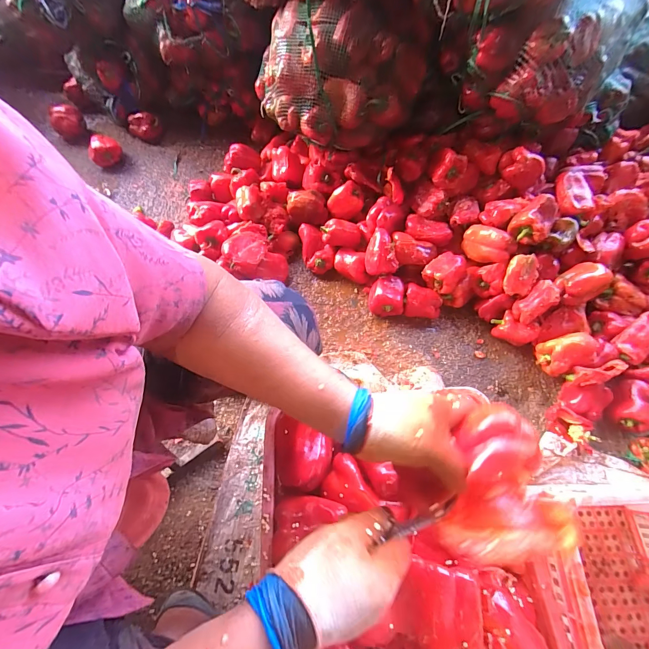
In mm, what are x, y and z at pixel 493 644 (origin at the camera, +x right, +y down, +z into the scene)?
(186, 352, 364)

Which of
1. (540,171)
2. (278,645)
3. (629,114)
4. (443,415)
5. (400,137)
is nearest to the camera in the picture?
(278,645)

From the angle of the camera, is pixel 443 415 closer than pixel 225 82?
Yes

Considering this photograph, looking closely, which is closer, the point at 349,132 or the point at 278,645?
the point at 278,645

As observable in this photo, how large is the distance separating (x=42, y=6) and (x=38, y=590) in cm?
144.3

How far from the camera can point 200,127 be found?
1.166 m

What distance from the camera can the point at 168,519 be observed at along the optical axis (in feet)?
2.250

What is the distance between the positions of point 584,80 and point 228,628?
1.208 meters

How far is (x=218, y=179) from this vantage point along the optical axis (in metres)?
1.016

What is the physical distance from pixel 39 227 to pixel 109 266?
0.035 meters

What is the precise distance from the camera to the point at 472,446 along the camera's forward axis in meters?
0.302

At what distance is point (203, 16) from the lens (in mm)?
928

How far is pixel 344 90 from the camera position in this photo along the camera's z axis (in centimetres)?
81.1

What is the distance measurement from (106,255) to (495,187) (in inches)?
40.01

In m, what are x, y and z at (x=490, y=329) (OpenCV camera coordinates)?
(0.447, 0.013, 0.891)

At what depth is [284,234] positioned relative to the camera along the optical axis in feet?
3.223

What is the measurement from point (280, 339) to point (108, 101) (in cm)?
135.3

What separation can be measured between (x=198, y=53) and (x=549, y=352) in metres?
1.307

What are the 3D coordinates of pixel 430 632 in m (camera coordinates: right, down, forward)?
(0.117, 0.342, 0.367)

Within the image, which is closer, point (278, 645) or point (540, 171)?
point (278, 645)

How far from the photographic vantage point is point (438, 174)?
2.901 ft

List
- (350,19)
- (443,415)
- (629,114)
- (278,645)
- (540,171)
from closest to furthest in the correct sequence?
(278,645) < (443,415) < (350,19) < (540,171) < (629,114)

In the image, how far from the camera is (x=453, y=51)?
834mm
